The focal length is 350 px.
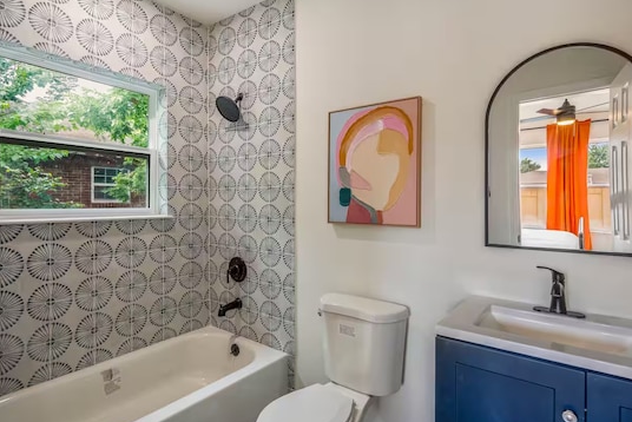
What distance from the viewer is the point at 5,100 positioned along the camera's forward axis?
68.8 inches

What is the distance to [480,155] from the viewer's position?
155cm

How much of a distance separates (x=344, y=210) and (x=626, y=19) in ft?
4.48

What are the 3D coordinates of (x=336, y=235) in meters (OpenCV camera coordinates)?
(0.12, 0.14, 2.01)

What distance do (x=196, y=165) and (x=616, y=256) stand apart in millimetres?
2380

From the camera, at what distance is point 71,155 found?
1996mm

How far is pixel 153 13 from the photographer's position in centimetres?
223

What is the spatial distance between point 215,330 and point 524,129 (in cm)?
229

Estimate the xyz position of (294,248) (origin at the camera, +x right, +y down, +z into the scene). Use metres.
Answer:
(-0.14, 0.23, 2.17)

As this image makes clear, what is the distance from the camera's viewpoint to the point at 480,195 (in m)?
1.56

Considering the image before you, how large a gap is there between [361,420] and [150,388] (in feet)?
4.53

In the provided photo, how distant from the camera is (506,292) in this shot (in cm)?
151

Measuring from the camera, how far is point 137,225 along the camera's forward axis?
219cm

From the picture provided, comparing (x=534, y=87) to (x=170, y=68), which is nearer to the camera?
(x=534, y=87)

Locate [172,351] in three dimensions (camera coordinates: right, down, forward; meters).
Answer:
(-0.95, 0.93, 2.34)

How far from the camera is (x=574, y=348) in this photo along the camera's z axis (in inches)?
42.6

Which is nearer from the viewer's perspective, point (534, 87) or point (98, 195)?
point (534, 87)

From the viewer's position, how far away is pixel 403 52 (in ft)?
5.70

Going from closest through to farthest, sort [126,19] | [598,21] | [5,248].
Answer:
1. [598,21]
2. [5,248]
3. [126,19]

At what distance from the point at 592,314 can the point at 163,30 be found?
2.79m

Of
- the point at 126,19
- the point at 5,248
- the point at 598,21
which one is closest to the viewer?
the point at 598,21

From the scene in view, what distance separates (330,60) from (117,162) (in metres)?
1.50

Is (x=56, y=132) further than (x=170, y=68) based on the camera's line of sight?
No
